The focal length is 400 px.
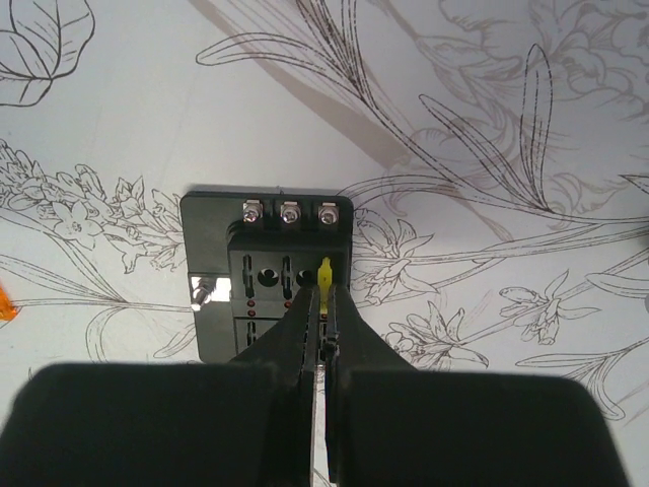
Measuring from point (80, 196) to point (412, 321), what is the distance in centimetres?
15.5

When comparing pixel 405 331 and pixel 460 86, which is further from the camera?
pixel 405 331

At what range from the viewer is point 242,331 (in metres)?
0.174

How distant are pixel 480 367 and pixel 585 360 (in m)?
0.051

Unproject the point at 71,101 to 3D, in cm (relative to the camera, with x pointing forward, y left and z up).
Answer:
(15.1, 9.8, 5.5)

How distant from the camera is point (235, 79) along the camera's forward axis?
0.146 m

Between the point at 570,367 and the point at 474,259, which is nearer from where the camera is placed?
the point at 474,259

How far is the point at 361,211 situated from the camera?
16.5 centimetres

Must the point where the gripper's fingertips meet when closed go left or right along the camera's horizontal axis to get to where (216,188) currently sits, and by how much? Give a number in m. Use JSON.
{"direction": "left", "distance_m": 0.040}

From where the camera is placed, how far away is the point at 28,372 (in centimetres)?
20.8

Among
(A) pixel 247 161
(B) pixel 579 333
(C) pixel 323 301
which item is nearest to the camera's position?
(C) pixel 323 301

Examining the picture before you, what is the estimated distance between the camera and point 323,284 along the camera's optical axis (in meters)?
0.153

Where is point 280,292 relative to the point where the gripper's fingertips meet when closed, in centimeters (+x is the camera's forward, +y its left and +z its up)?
(1.4, 1.4, -0.1)

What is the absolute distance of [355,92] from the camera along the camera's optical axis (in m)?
0.146

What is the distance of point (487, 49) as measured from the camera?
5.47 inches

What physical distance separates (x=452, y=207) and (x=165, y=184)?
0.118 meters

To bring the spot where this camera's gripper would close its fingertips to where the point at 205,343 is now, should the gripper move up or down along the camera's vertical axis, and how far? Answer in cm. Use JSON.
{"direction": "down", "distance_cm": 2.8}

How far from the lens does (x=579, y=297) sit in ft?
0.585

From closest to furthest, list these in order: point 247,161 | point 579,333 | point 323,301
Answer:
point 323,301 < point 247,161 < point 579,333

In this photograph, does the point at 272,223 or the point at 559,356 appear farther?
the point at 559,356

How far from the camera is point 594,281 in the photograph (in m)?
0.175

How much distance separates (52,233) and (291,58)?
0.424 ft

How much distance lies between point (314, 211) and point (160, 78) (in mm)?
76

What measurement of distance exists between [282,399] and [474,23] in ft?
0.467

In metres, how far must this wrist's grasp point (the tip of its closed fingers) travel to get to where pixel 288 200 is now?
0.039

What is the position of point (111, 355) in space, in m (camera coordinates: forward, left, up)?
(0.201, 0.110, -0.056)

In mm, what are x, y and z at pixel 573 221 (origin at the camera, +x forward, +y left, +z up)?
(164, -102, 10)
